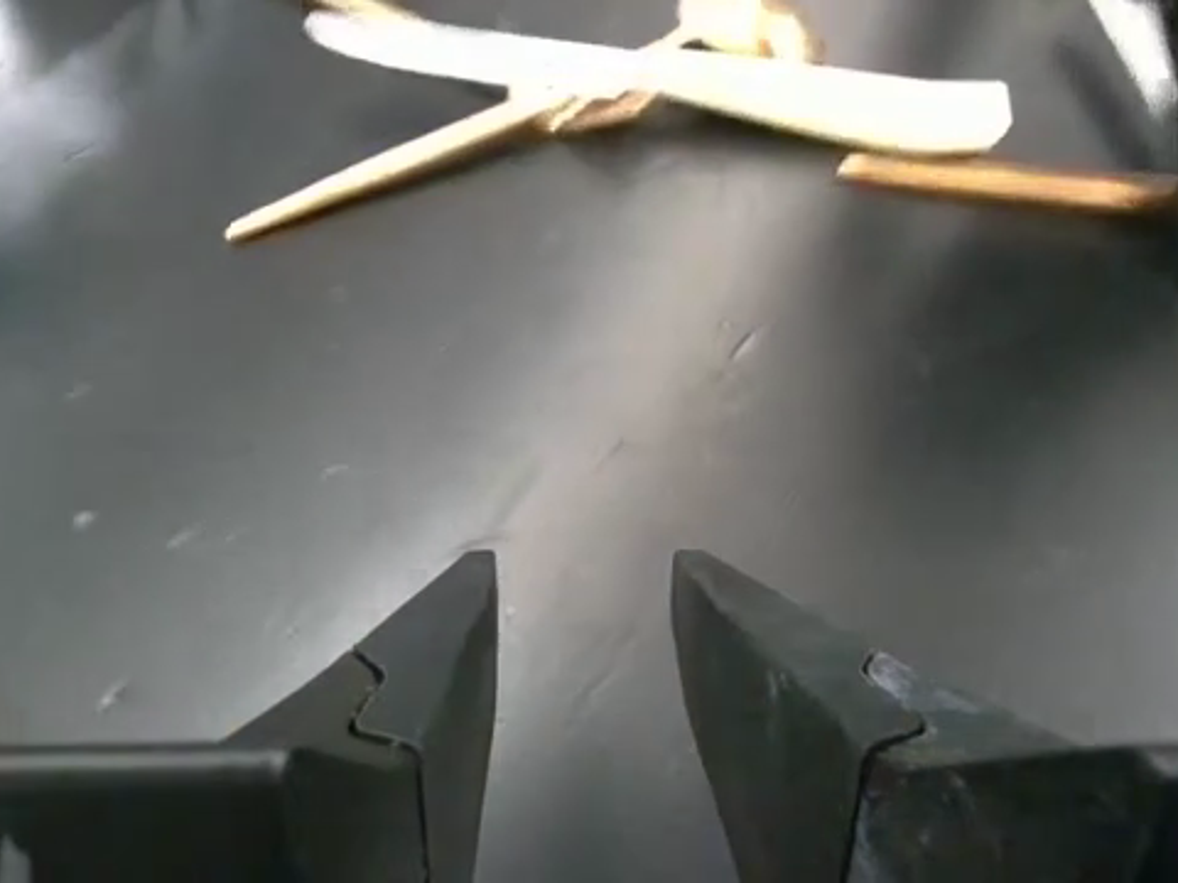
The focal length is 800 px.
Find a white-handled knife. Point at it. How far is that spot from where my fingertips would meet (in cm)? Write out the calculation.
Where the fingertips would meet: pixel (587, 587), depth ≈ 11.0 cm
White-handled knife: pixel (874, 111), depth ≈ 24.0 cm
Forward = object depth - fingertip depth = 24.0 - 11.0 = 13.0 cm
Right of the fingertips ≈ 10.0 cm
Down from the fingertips ≈ -12.2 cm
Straight-line distance = √(forward² + right² + down²) = √(13.0² + 10.0² + (-12.2)²) = 20.4 cm
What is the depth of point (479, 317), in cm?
22.0
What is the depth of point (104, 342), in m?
0.216
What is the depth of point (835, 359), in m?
0.213
